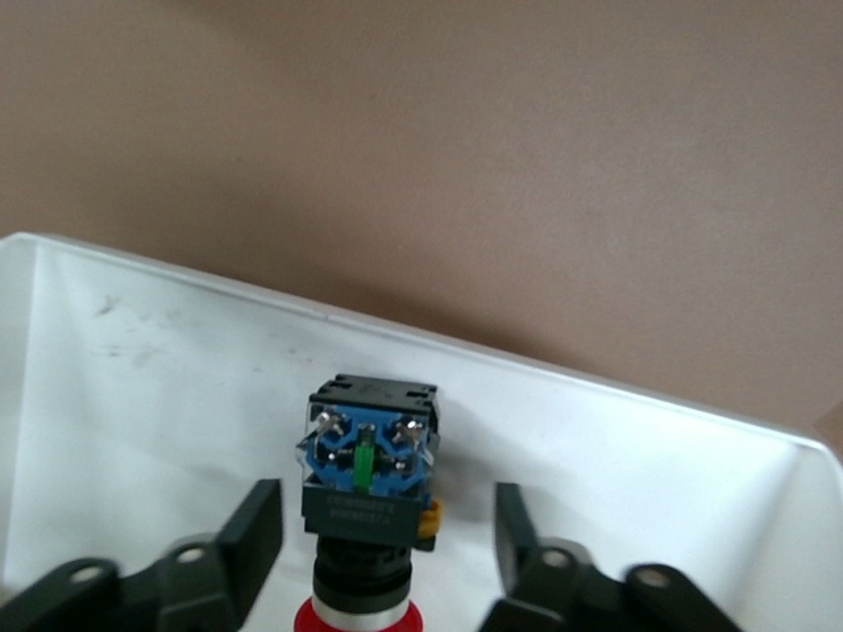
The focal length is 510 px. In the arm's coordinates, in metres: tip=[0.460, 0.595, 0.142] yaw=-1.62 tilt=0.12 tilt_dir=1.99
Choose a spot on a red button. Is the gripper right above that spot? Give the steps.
Red button: at (370, 493)
Spot straight below the gripper: (391, 503)
Gap right in the image ≈ -0.004 m
Gap up in the image ≈ 0.011 m
Image right, in the arm's axes = (cos(yaw), sin(yaw)) = (cos(-1.62), sin(-1.62)) = (-0.049, -0.999)
Image up, in the arm's axes = (-sin(yaw), cos(yaw)) = (0.999, -0.049)
Move = gap right × image right + gap up × image up = -0.004 × (-0.049, -0.999) + 0.011 × (0.999, -0.049) = (0.011, 0.003) m
Target = tip + move = (0.460, 0.595) + (0.011, 0.003) = (0.471, 0.598) m
Distance to move = √(0.011² + 0.003²) = 0.011 m
Lined up (within 0.02 m)? 0.011 < 0.02, so yes
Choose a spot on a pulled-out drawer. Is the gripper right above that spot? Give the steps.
Pulled-out drawer: at (157, 396)
Spot straight below the gripper: (391, 503)
Gap right in the image ≈ -0.090 m
Gap up in the image ≈ 0.028 m
Image right, in the arm's axes = (cos(yaw), sin(yaw)) = (cos(-1.62), sin(-1.62)) = (-0.049, -0.999)
Image up, in the arm's axes = (-sin(yaw), cos(yaw)) = (0.999, -0.049)
Move = gap right × image right + gap up × image up = -0.090 × (-0.049, -0.999) + 0.028 × (0.999, -0.049) = (0.032, 0.089) m
Target = tip + move = (0.460, 0.595) + (0.032, 0.089) = (0.492, 0.684) m
Distance to move = √(0.032² + 0.089²) = 0.095 m
Lined up (within 0.02 m)? 0.095 ≥ 0.02, so no
